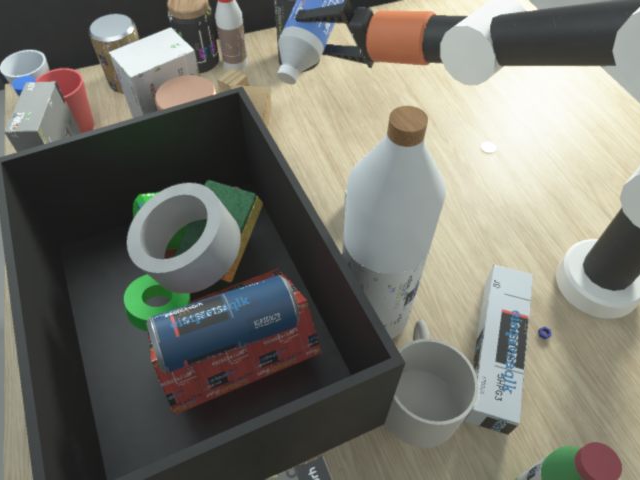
**Question:** closest to cam between the bottle at column 303, row 41 and the jar at column 196, row 30? Reply in plain English.
**Answer:** It's the bottle.

**Question:** Estimate how far from the lens point column 153, row 100 is. Reply in plain English.
**Answer:** Roughly 72.7 cm.

**Question:** i need the depth for point column 113, row 227
Reply in plain English.
**Answer:** I'd estimate 73.1 cm.

**Question:** Now determine: point column 192, row 281 or point column 455, row 3, which is farther from the camera? Reply in plain English.
**Answer:** Point column 455, row 3 is further away.

**Question:** How far into the scene is point column 417, row 324, counting from the camera? Reply in plain English.
**Answer:** 58.7 cm from the camera.

**Question:** What's the camera depth reading for point column 113, row 371? Reply in plain English.
**Answer:** The camera is 61.2 cm from point column 113, row 371.

**Question:** For the log: distance between the jar at column 196, row 30 and the bottle at column 303, row 41? Reply in plain English.
**Answer:** ~22.8 cm

